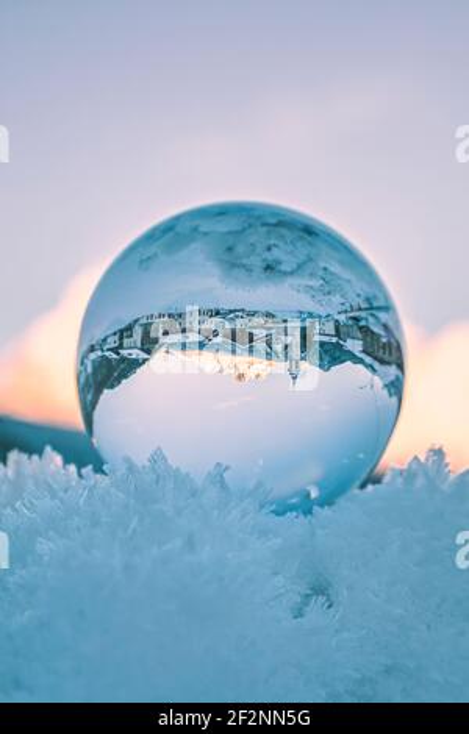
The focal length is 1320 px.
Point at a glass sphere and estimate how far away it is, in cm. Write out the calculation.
Pixel: (244, 353)
Edge pixels: (88, 309), (400, 394)
Size in the image = √((400 - 88)² + (394 - 309)²) = 323 px
True size ≈ 7.9 cm
Depth = focal length · true size / size in the image = 1320 · 7.9 / 323 = 32.3 cm
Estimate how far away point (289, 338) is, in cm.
31.9
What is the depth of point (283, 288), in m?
0.320
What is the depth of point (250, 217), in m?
0.333
